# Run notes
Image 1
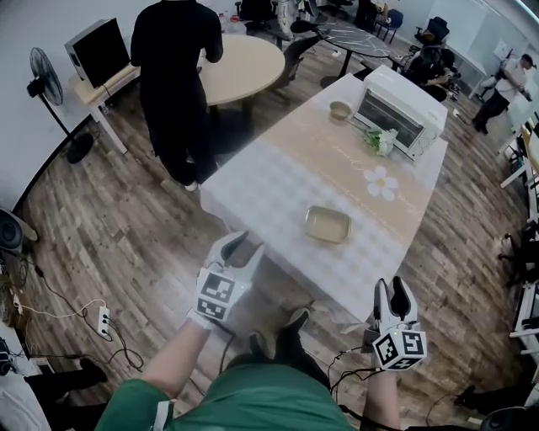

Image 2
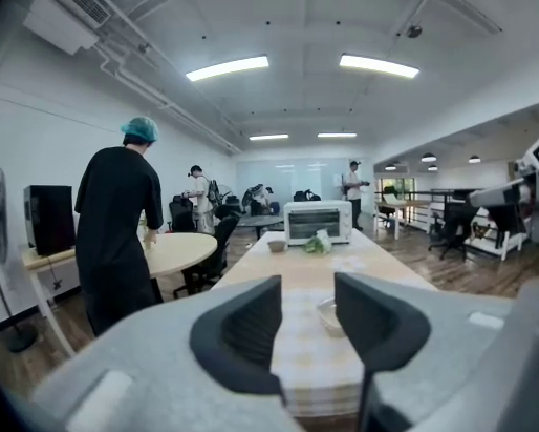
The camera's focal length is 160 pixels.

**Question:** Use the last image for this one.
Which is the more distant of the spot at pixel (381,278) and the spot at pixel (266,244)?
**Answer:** the spot at pixel (266,244)

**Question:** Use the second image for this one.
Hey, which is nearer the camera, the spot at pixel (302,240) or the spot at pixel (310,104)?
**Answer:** the spot at pixel (302,240)

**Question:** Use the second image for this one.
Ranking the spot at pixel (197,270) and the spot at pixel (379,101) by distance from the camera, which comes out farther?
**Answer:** the spot at pixel (379,101)

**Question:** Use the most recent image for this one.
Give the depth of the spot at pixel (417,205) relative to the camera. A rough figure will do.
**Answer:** about 2.3 metres

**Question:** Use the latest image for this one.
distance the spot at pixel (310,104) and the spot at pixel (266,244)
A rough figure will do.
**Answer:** about 4.6 metres

